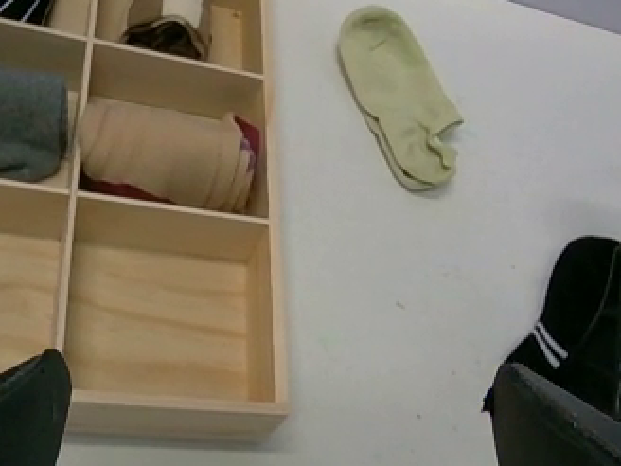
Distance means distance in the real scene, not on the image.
Between the spot at pixel x=298, y=328 and the spot at pixel x=269, y=205, the distance is 78 mm.
Between the spot at pixel x=353, y=8 and the spot at pixel x=483, y=370, the distance is 318 mm.
Between the spot at pixel x=531, y=82 and the spot at pixel x=21, y=389, the distance is 614 mm.
From the camera's viewpoint, the farther of the spot at pixel x=531, y=82 and the spot at pixel x=269, y=205 is the spot at pixel x=531, y=82.
